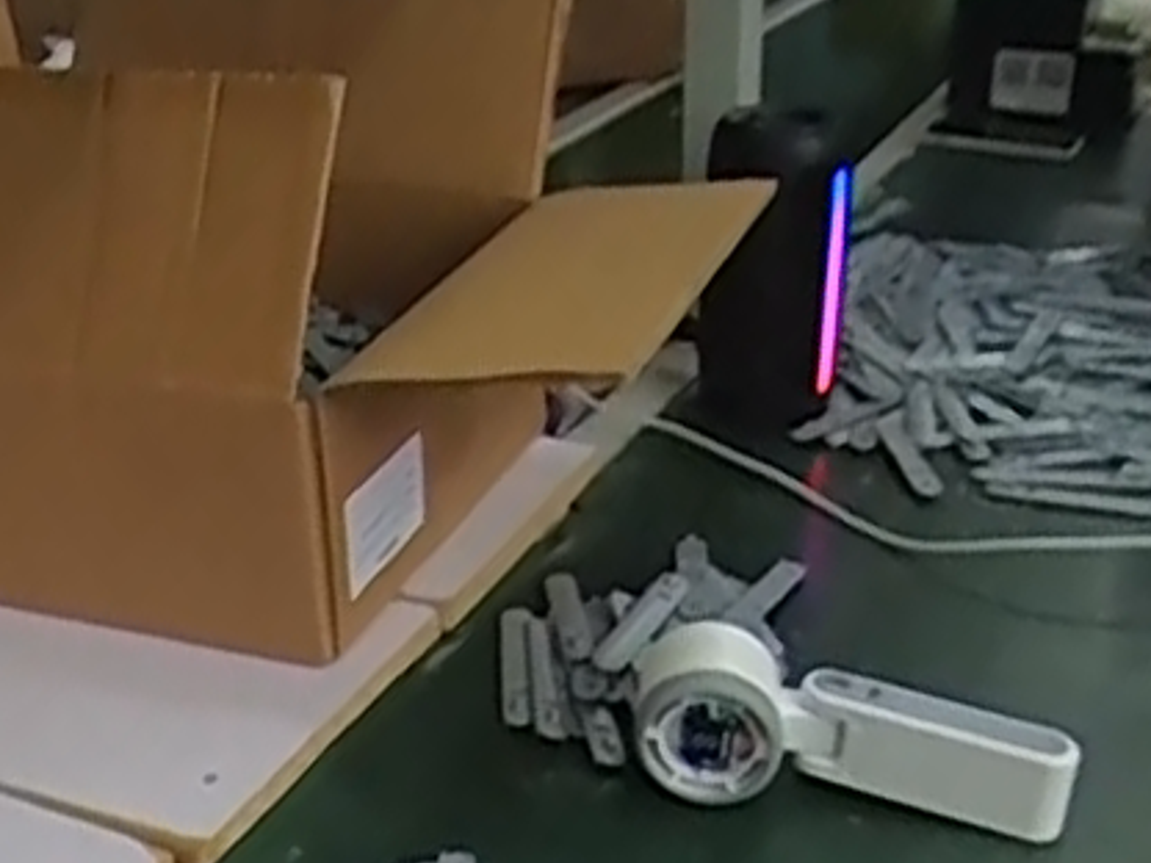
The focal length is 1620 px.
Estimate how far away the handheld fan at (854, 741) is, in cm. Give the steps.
Edges: (633, 693), (1064, 829)
Actual size ≈ 18.0 cm
Apparent size = sqrt((1064 - 633)^2 + (829 - 693)^2) = 452 px
Distance = focal length * actual size / apparent size = 1620 * 18.0 / 452 = 64.5 cm
